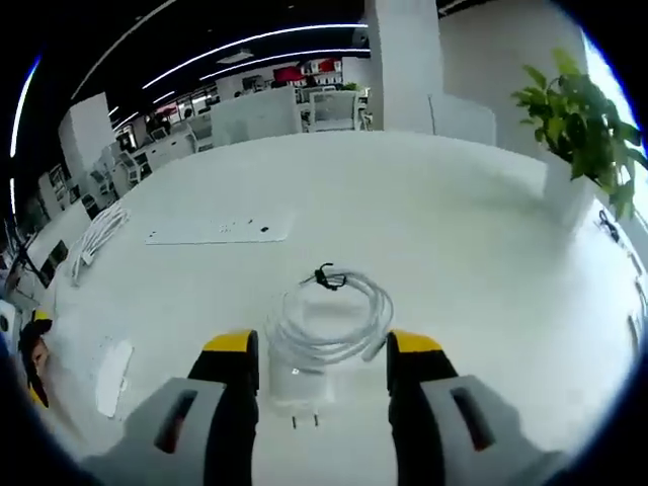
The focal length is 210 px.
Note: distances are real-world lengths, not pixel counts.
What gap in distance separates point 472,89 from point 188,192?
3.00m

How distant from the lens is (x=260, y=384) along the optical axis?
0.420ft

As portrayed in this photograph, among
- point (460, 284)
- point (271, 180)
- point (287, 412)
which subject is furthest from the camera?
point (271, 180)

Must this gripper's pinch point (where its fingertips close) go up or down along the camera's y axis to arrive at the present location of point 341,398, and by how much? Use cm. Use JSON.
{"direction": "down", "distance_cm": 5.3}

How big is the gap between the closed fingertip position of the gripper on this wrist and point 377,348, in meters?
0.04

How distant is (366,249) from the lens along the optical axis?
0.23 m

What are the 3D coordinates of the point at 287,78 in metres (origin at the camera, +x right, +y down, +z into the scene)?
(-0.765, -3.457, 3.508)

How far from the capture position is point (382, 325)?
162mm

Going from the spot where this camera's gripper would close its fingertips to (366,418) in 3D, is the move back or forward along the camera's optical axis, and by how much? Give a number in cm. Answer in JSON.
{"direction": "back", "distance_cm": 2.3}

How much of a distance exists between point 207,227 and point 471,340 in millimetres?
360

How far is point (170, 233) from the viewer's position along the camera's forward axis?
0.29 m

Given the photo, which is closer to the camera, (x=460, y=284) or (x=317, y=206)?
(x=460, y=284)

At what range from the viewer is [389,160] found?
45.6 centimetres

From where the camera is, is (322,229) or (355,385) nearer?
(355,385)

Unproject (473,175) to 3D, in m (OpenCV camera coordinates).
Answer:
(0.350, -0.155, 0.392)

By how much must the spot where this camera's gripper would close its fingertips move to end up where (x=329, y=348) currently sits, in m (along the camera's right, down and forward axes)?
(-0.006, 0.027, 0.022)

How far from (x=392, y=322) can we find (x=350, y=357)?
0.05 meters

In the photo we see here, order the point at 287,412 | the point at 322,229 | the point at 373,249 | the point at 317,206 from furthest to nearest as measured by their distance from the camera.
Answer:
1. the point at 317,206
2. the point at 322,229
3. the point at 373,249
4. the point at 287,412

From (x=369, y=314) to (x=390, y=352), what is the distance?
0.283ft

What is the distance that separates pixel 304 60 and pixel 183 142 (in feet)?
11.04

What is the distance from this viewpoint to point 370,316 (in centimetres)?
17.0

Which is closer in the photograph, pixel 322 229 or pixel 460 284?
pixel 460 284

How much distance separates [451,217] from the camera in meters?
0.27

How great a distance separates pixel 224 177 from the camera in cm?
45.8

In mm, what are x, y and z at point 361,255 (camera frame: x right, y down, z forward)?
(41, 15, 227)

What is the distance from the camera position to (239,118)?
0.88 m

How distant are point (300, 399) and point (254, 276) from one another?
0.13m
